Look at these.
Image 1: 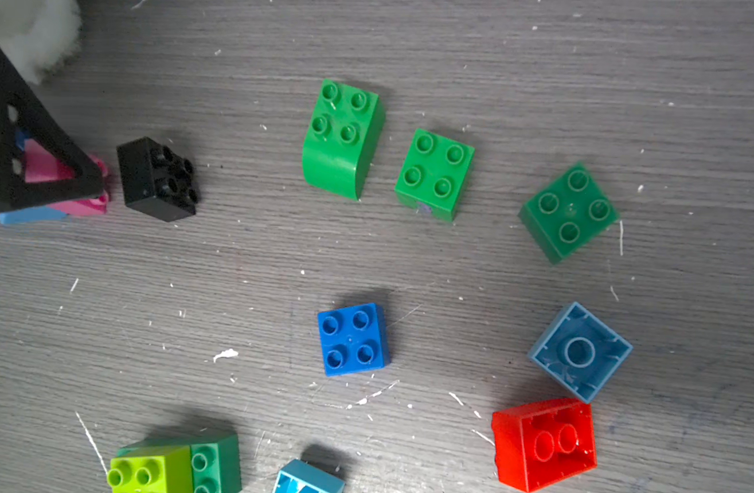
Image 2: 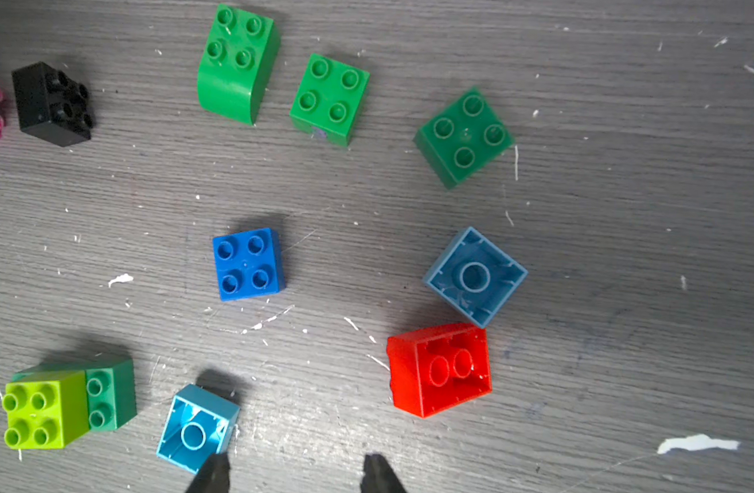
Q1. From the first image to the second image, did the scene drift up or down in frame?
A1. up

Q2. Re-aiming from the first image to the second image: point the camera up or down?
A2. down

